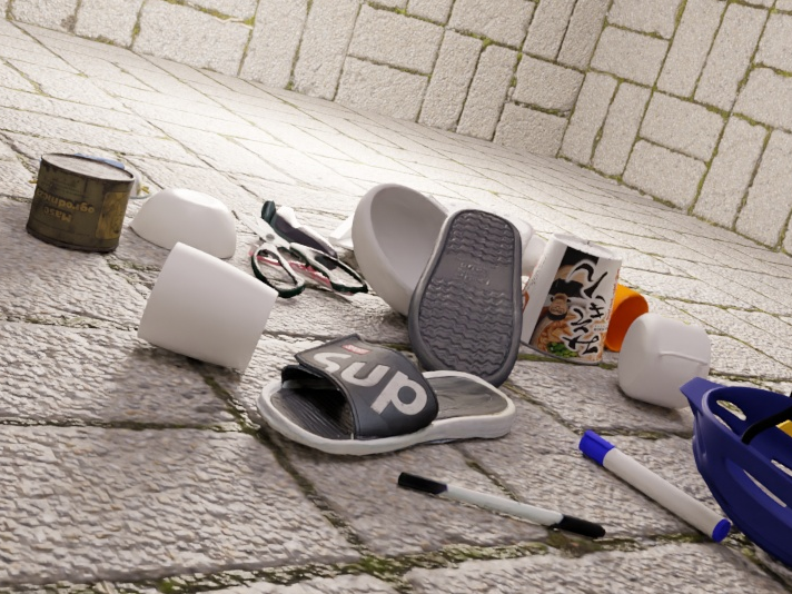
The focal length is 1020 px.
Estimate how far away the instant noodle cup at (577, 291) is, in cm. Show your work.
Endpoints: (578, 238), (553, 356)
True size ~ 14.1 cm
Apparent size = sqrt((578 - 553)**2 + (356 - 238)**2) = 121 px
Distance from the camera = focal length * true size / apparent size = 1020 * 14.1 / 121 = 118.9 cm
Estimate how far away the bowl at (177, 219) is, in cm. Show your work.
Endpoints: (130, 222), (237, 242)
True size ~ 11.9 cm
Apparent size = sqrt((237 - 130)**2 + (242 - 222)**2) = 109 px
Distance from the camera = focal length * true size / apparent size = 1020 * 11.9 / 109 = 111.4 cm
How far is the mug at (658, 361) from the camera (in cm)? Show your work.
Endpoints: (620, 349), (707, 375)
True size ~ 9.5 cm
Apparent size = sqrt((707 - 620)**2 + (375 - 349)**2) = 91 px
Distance from the camera = focal length * true size / apparent size = 1020 * 9.5 / 91 = 106.5 cm
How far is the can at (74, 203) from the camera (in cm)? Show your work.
Endpoints: (34, 191), (125, 214)
True size ~ 9.2 cm
Apparent size = sqrt((125 - 34)**2 + (214 - 191)**2) = 94 px
Distance from the camera = focal length * true size / apparent size = 1020 * 9.2 / 94 = 99.8 cm
